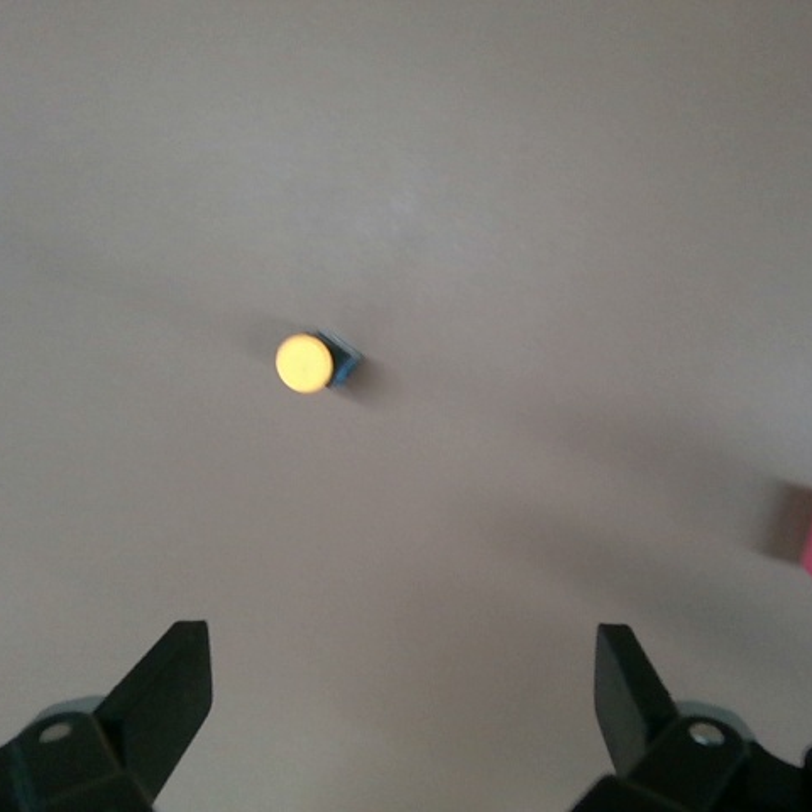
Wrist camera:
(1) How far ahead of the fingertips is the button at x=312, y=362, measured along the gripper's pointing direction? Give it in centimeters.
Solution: 28.2 cm.
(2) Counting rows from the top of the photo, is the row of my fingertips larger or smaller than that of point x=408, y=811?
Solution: Smaller.
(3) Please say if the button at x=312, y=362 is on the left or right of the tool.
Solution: Left.
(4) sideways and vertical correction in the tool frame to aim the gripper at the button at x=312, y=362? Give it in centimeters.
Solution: Left: 7.8 cm / up: 7.2 cm.
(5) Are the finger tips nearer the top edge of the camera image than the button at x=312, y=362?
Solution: No.
